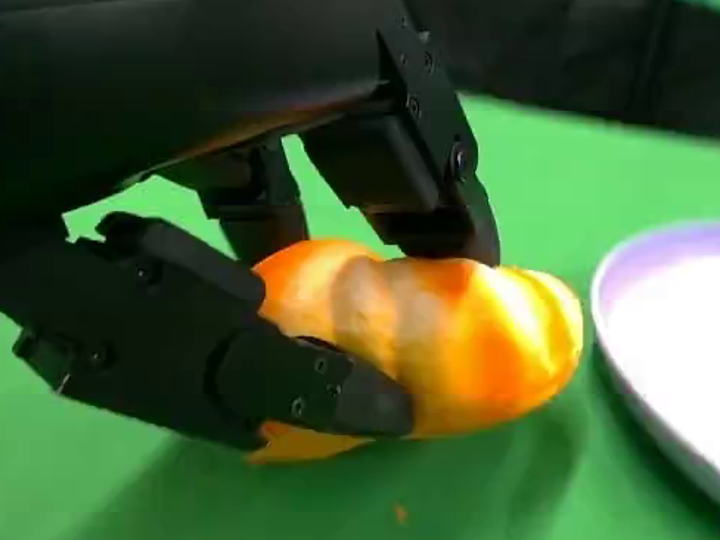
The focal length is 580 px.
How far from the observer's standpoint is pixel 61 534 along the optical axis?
15.1 cm

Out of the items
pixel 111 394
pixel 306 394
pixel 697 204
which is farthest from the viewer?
pixel 697 204

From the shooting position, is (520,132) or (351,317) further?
(520,132)

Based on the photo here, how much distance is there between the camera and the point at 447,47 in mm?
1054

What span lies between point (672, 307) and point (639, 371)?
4.7 centimetres

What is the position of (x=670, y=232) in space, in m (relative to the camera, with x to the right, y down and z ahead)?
(0.136, -0.017, 0.247)

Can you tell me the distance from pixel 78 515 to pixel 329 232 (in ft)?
0.62

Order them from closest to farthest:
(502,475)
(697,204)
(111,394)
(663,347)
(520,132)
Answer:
(111,394) < (502,475) < (663,347) < (697,204) < (520,132)

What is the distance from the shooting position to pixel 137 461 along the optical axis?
173mm

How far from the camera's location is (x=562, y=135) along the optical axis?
18.87 inches

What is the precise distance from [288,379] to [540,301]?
7.7cm

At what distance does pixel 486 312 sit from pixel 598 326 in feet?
0.26

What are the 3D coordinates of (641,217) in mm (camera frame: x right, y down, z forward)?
(165, -31, 332)

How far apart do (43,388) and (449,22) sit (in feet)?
3.30

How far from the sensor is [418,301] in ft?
0.45

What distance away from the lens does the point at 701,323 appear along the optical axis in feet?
0.73

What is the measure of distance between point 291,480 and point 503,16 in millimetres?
981

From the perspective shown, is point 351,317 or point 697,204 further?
point 697,204

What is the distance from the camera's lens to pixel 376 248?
297 millimetres

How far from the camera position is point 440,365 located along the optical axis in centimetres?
13.6

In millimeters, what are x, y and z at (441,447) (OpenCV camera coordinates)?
(25, 54, 176)

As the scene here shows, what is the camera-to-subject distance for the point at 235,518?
15.5 cm

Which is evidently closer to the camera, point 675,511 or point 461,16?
point 675,511
